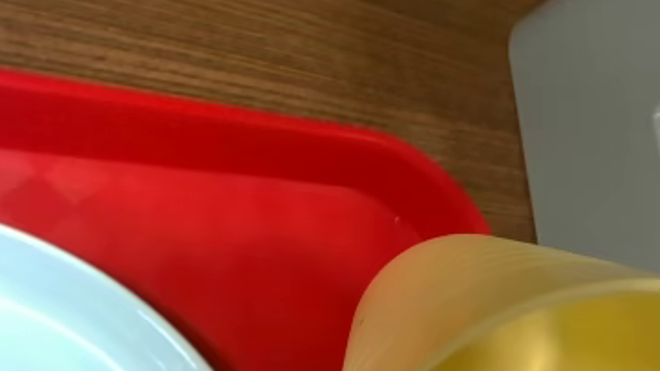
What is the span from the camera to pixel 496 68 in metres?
0.24

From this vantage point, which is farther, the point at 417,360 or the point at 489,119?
the point at 489,119

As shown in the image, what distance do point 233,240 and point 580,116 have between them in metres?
0.13

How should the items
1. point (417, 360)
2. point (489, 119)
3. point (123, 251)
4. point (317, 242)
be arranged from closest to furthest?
point (417, 360) < point (123, 251) < point (317, 242) < point (489, 119)

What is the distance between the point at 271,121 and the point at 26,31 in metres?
0.07

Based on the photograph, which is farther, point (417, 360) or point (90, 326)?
point (90, 326)

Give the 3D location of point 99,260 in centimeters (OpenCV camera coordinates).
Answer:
(-5.7, 1.9, 14.7)

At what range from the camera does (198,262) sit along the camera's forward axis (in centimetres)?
15.7

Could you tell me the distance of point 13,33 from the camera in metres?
0.16

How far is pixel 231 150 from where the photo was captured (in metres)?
0.17

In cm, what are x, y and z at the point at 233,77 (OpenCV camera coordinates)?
(-3.0, -3.3, 18.6)

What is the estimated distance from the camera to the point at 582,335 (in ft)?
0.38

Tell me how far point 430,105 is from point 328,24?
0.151 ft

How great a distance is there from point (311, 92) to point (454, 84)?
60 mm

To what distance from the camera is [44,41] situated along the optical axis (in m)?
0.17

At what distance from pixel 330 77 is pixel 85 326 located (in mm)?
113

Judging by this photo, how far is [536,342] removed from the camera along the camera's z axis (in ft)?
0.40

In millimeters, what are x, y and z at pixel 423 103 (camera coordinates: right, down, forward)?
(33, -29, 215)

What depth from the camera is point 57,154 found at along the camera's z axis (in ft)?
0.50

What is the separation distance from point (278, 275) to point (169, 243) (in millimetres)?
31

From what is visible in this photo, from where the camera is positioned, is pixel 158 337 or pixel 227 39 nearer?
pixel 158 337

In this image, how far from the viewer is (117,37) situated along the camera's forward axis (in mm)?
175

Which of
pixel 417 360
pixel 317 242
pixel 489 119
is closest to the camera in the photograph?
pixel 417 360
